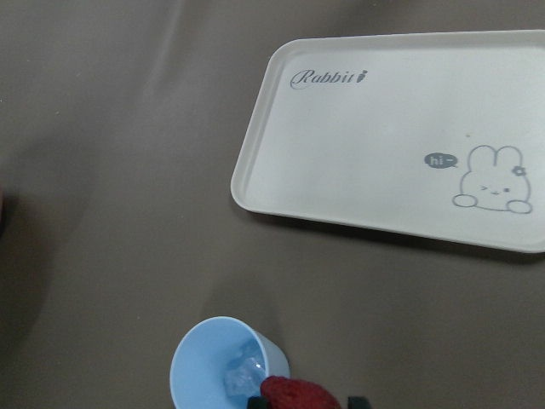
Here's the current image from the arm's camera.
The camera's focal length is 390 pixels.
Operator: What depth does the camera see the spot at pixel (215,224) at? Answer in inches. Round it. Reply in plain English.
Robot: The z-distance from the camera to the spot at pixel (215,224) is 17 inches.
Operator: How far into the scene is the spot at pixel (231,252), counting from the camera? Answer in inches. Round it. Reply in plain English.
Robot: Measured from the camera, the spot at pixel (231,252) is 16 inches away.
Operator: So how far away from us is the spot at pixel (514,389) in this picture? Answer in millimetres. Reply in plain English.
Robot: The camera is separated from the spot at pixel (514,389) by 283 millimetres.
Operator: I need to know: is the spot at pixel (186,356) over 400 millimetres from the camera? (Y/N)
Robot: N
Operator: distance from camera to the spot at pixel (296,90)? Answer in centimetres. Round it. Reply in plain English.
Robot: Measured from the camera, the spot at pixel (296,90) is 45 centimetres away.
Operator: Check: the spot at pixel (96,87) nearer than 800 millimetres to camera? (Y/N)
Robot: Y
